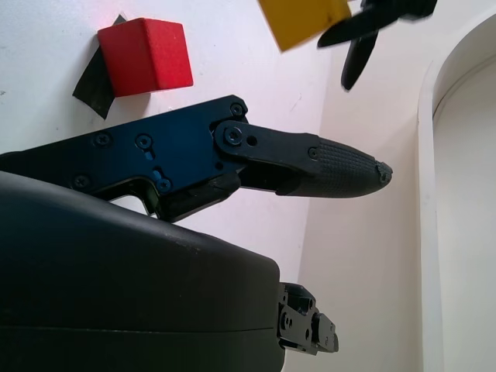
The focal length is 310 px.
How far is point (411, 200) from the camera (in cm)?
51.8
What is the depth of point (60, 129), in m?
0.198
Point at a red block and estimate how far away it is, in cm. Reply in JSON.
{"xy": [145, 50], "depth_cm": 20.6}
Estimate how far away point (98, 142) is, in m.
0.076
